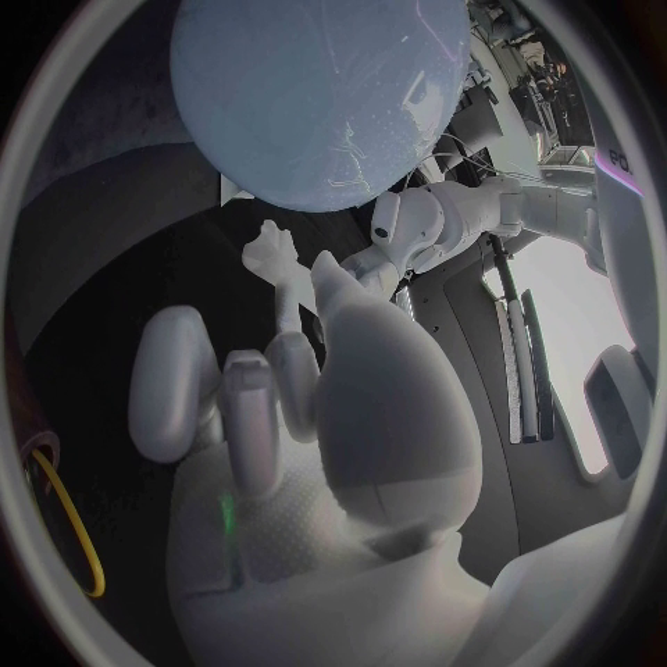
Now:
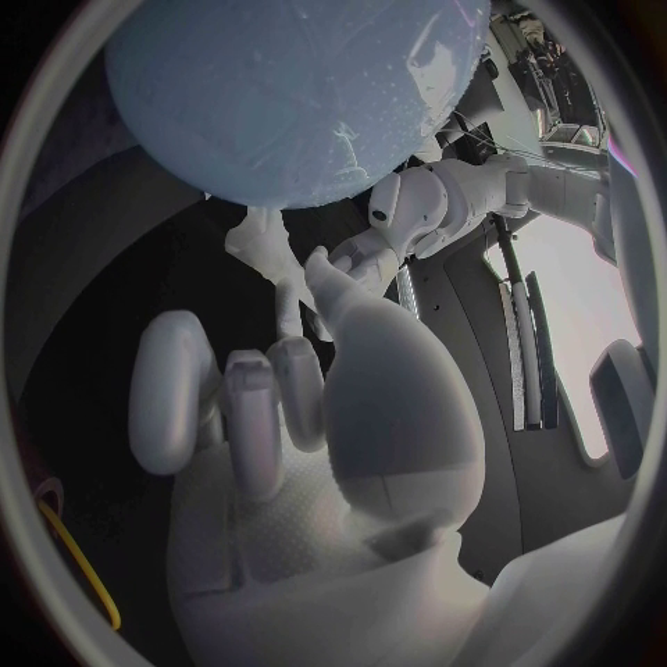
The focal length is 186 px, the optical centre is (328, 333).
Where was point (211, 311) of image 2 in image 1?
[215, 317]
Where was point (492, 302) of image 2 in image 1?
[489, 320]
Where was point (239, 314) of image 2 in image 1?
[242, 322]
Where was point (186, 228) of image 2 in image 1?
[195, 235]
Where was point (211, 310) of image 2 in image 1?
[215, 316]
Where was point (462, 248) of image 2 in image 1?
[461, 270]
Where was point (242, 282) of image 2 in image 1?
[246, 292]
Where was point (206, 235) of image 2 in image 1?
[213, 243]
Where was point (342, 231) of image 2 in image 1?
[345, 249]
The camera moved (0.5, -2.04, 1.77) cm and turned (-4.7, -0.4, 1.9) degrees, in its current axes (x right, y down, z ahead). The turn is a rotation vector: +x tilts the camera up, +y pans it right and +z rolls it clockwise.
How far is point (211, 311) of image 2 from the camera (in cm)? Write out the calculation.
Same point in image 1: (215, 317)
Lens distortion: too large to triangulate
Depth ~ 55.0 cm
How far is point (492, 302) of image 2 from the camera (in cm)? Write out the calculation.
Same point in image 1: (489, 320)
Lens distortion: too large to triangulate
Depth ~ 130.2 cm
